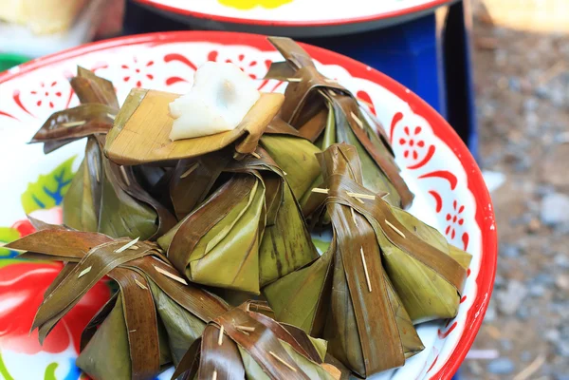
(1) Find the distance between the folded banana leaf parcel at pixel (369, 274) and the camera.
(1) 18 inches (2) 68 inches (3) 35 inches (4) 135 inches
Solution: (1) 18 inches
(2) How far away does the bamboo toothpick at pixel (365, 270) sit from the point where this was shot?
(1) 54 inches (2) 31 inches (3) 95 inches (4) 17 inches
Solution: (4) 17 inches
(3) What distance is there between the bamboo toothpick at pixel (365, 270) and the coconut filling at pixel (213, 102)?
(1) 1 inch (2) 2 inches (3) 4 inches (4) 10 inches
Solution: (3) 4 inches
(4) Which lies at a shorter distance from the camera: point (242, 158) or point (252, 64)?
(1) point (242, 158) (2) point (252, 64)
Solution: (1) point (242, 158)
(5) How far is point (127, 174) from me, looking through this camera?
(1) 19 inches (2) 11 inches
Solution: (1) 19 inches
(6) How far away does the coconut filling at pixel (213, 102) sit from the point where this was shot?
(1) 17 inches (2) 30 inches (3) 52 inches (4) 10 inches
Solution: (1) 17 inches
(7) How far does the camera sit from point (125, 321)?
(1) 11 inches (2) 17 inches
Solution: (2) 17 inches
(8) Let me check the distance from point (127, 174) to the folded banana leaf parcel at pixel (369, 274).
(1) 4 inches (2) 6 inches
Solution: (2) 6 inches
